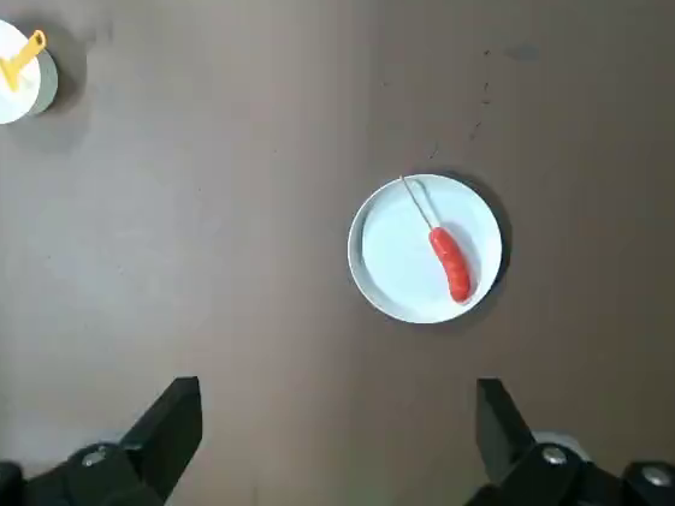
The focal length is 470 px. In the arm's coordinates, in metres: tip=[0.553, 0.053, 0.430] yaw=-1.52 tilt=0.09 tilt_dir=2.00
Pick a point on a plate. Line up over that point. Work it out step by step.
Plate: at (390, 279)
Where the gripper would land: (389, 213)
Gap right in the image ≈ 0.000 m
Gap up in the image ≈ -0.083 m
Image right, in the arm's axes = (cos(yaw), sin(yaw)) = (cos(-1.52), sin(-1.52)) = (0.051, -0.999)
Image up, in the arm's axes = (-sin(yaw), cos(yaw)) = (0.999, 0.051)
Move = gap right × image right + gap up × image up = 0.000 × (0.051, -0.999) + (-0.083) × (0.999, 0.051) = (-0.083, -0.004) m
New position = tip + move = (0.553, 0.053) + (-0.083, -0.004) = (0.470, 0.049) m
Distance to move = √((-0.083)² + (-0.004)²) = 0.083 m
Already lined up (within 0.02 m)? 0.083 ≥ 0.02, so no
